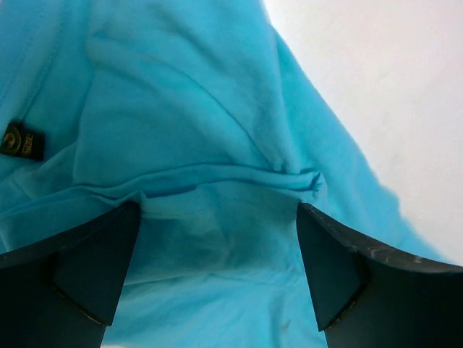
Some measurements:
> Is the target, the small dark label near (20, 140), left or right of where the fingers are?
left
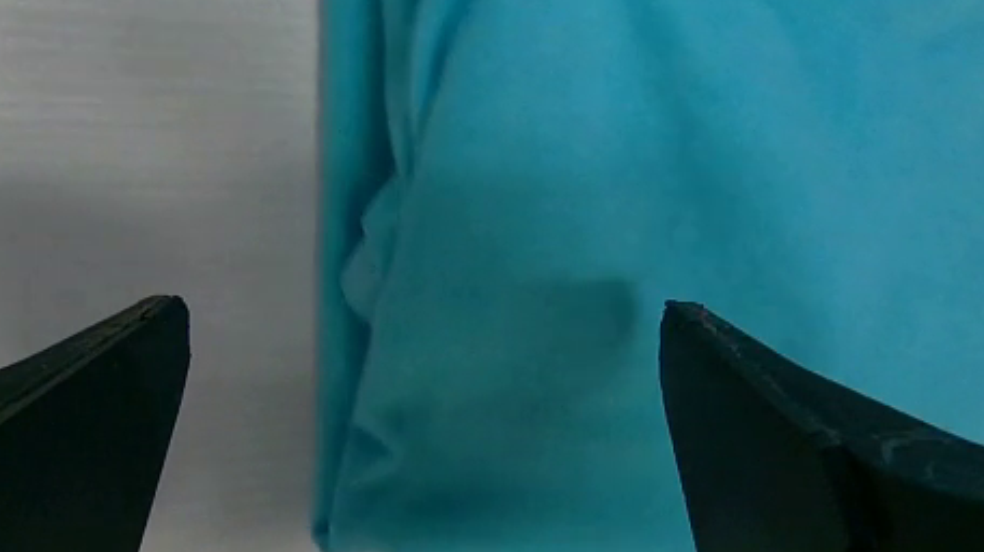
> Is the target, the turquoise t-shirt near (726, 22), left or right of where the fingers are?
right
